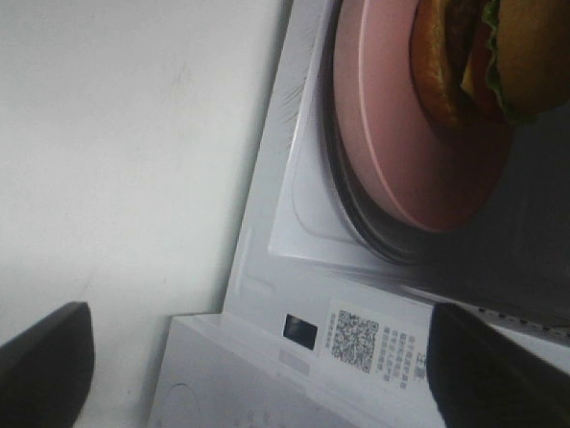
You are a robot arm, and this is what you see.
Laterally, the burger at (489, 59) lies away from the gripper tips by 13.3 centimetres right.
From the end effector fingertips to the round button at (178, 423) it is 16.7 centimetres.
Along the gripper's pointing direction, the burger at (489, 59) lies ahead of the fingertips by 18.5 centimetres.
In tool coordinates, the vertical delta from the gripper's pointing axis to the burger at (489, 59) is 5.5 centimetres up.
